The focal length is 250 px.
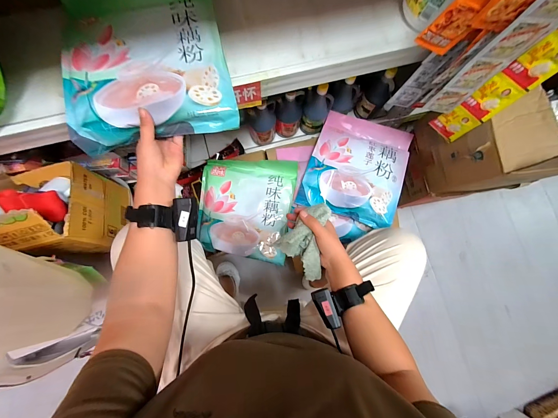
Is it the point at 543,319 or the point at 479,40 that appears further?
the point at 543,319

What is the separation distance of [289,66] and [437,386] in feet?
3.861

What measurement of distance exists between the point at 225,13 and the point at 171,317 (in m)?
0.595

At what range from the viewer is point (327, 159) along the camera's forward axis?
755 millimetres

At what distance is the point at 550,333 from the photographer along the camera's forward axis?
2.954 feet

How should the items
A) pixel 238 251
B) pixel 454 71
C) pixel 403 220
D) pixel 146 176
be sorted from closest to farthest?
pixel 146 176
pixel 454 71
pixel 238 251
pixel 403 220

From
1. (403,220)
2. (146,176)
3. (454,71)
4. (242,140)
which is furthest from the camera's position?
(403,220)

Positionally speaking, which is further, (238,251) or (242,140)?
(242,140)

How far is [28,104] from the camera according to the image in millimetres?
487

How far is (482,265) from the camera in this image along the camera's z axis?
0.969m

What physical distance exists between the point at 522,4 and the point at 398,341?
1.695 feet

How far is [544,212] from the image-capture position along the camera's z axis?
3.226 ft

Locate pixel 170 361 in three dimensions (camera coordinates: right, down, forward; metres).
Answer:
(-0.199, 0.278, 0.456)

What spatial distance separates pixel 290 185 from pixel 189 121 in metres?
0.358

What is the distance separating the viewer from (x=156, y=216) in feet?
1.262

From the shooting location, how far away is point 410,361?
383mm

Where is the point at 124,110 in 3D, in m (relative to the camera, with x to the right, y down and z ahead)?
(-0.261, -0.166, 0.420)

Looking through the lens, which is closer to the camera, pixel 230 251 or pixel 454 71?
pixel 454 71

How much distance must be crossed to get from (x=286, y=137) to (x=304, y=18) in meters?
0.372

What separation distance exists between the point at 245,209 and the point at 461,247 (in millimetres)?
867

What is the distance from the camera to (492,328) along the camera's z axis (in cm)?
93.1

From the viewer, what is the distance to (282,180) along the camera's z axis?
73.5 cm

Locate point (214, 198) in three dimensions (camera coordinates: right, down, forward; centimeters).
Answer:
(-19.4, -3.2, 75.0)
